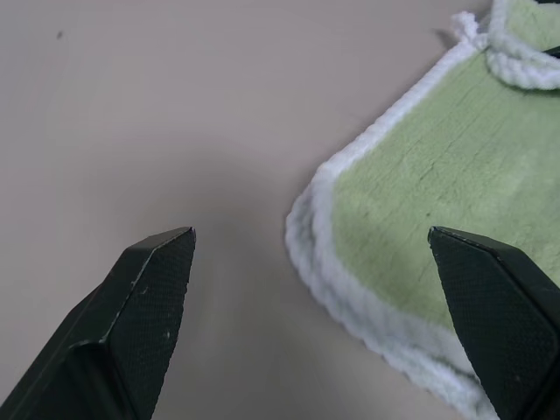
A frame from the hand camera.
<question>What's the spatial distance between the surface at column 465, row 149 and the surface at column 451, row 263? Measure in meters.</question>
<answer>Around 0.112 m</answer>
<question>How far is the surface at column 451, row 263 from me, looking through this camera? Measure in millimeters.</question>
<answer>Around 91 mm</answer>
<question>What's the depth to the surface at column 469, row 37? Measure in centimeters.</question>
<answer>Around 22.3 cm</answer>
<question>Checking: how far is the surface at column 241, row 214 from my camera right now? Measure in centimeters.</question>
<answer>Around 15.2 cm</answer>
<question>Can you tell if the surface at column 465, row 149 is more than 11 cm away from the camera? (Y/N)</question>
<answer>Y</answer>
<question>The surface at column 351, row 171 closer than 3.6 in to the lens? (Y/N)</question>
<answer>N</answer>
